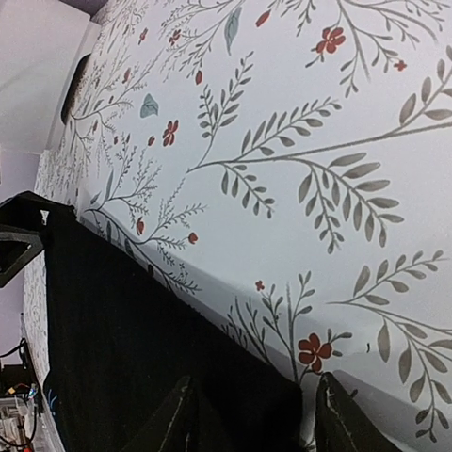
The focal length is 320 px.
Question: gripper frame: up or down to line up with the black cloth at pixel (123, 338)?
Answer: down

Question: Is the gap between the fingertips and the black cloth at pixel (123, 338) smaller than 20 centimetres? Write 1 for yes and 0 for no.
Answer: 1

